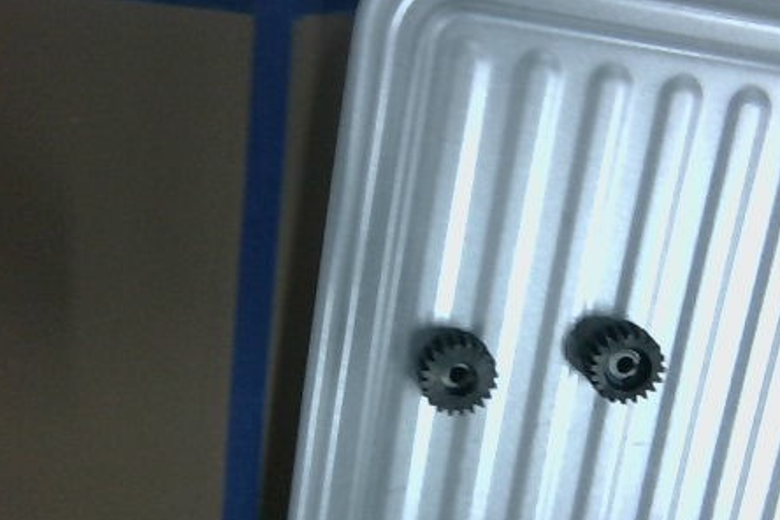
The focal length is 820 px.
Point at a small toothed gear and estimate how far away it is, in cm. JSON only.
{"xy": [454, 359], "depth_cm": 21.9}
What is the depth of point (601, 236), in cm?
23.0
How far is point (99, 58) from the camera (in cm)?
20.6
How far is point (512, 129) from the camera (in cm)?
22.0
